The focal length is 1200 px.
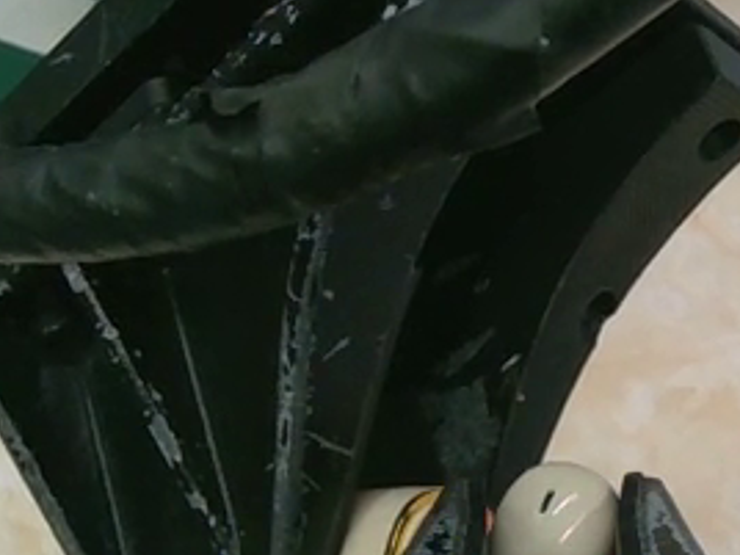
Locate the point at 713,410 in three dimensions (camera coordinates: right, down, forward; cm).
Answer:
(14.7, 5.7, 49.4)

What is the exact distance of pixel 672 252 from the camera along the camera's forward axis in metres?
0.537

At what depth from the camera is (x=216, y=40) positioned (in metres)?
0.163

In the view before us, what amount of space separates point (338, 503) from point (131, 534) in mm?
33

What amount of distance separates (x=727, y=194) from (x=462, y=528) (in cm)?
47.5

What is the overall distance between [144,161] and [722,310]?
1.537ft

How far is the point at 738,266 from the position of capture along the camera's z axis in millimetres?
540

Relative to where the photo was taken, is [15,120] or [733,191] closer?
[15,120]

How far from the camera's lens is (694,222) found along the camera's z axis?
549 millimetres

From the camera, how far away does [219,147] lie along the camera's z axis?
0.287 feet

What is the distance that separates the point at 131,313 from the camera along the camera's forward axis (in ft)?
0.552

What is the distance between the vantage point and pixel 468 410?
6.90 inches

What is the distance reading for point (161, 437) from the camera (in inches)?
6.48

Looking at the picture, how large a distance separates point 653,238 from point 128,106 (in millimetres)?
75

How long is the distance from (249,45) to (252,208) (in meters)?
0.064

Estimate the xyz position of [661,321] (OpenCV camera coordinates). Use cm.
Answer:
(12.8, 1.9, 51.5)

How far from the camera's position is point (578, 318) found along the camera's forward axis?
0.175 m

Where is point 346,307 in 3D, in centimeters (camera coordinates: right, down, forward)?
(-0.2, 0.4, 14.6)

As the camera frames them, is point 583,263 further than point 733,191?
No
